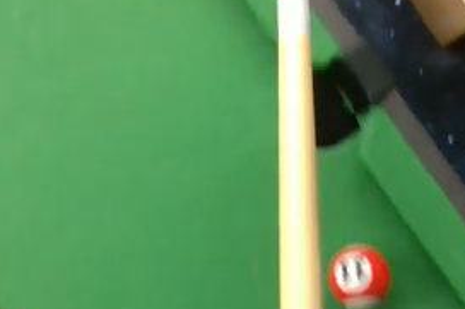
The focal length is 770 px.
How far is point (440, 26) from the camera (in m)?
0.36
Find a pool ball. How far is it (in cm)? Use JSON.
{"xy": [359, 277], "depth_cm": 31.9}
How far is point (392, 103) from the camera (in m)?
0.31
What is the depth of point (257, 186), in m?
0.32
